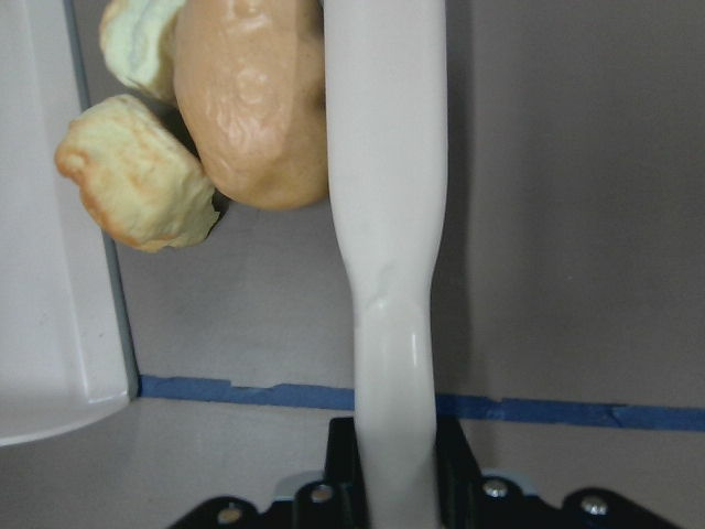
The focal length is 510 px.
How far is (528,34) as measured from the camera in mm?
217

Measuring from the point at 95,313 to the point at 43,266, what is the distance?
0.03 metres

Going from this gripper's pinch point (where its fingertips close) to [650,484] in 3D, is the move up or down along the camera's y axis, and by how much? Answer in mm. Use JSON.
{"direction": "down", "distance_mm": 32}

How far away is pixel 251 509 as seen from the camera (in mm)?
107

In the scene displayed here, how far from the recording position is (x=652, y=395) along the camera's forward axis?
0.21 m

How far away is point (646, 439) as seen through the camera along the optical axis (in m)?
0.21

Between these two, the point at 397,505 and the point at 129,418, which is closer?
the point at 397,505

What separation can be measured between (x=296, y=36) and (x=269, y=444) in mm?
161

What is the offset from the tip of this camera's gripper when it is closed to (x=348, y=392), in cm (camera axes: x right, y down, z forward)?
(-1.4, -0.3, 5.7)

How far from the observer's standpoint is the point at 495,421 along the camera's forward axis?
0.699 ft

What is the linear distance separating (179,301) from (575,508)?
0.17m

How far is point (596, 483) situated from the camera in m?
0.21

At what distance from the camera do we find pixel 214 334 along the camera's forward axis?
0.22 metres

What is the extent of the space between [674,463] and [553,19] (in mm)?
191

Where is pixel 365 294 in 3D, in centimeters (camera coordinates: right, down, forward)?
(0.3, 0.9, 16.0)

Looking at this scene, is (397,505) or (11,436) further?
(11,436)

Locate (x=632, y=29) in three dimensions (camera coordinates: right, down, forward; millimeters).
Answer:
(117, -99, 214)

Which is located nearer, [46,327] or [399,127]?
[399,127]

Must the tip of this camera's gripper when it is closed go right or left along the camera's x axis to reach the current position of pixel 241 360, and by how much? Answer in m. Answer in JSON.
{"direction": "left", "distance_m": 0.060}

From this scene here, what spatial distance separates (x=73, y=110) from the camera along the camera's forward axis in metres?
0.23

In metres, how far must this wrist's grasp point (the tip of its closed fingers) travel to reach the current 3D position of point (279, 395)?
0.07

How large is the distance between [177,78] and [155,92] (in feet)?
0.07

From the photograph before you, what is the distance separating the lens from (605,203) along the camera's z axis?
21.3 cm

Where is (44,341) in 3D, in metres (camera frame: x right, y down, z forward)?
(-0.137, 0.034, 0.226)
